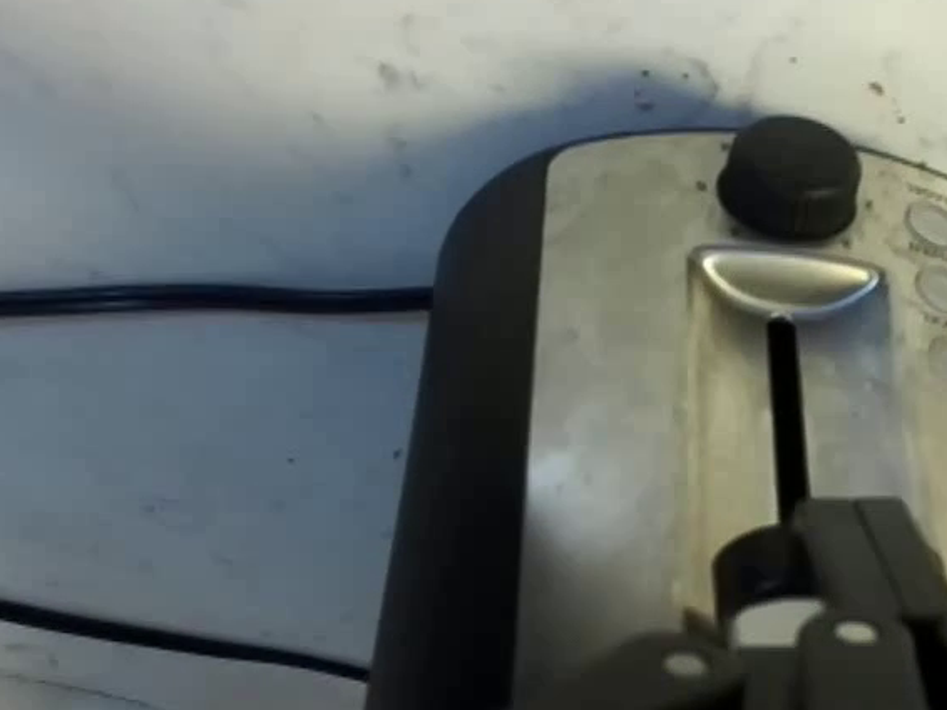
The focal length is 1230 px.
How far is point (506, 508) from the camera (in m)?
0.199
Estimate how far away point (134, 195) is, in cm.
30.0
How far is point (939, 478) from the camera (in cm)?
20.3
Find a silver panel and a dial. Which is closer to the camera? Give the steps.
Silver panel: pixel (619, 456), depth ≈ 20.1 cm
Dial: pixel (790, 180), depth ≈ 23.4 cm
Compare the depths: 20.1 < 23.4
Closer to the camera: silver panel
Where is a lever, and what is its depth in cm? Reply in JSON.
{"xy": [788, 283], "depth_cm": 23.2}
